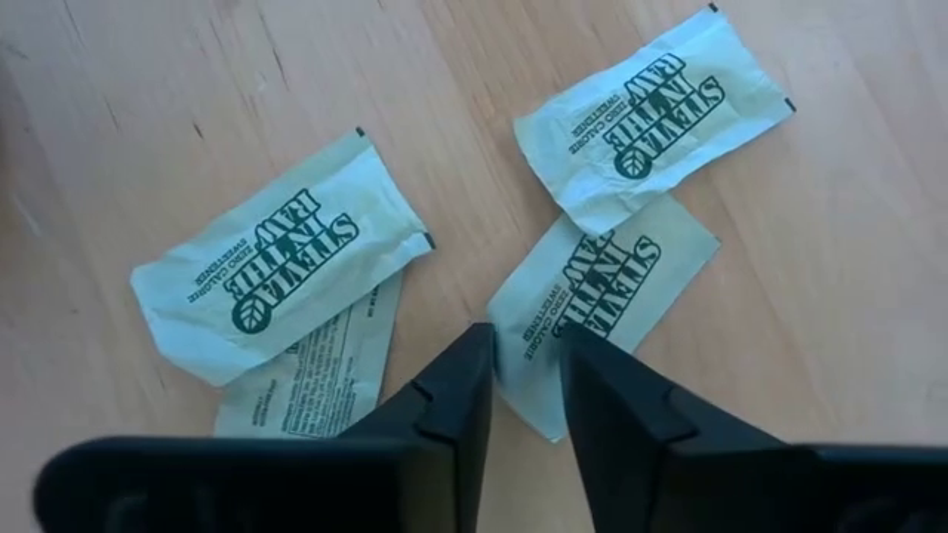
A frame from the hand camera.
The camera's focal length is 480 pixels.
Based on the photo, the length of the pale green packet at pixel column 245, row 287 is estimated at 58 millimetres.
